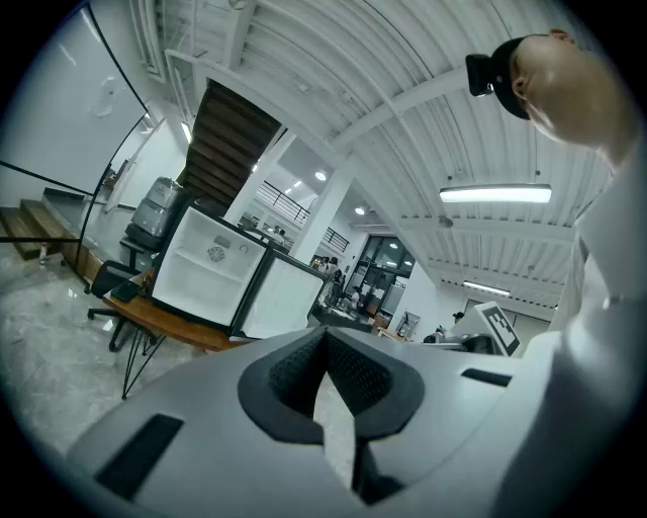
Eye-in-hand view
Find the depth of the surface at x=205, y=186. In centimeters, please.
about 251.9 cm
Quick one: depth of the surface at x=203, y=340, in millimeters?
about 484 mm
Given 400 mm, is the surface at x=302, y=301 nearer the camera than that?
no
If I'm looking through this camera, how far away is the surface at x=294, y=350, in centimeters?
about 7.5 cm
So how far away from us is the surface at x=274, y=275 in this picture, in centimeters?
about 67.9 cm
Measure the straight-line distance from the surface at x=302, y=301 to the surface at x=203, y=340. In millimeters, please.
about 515 mm
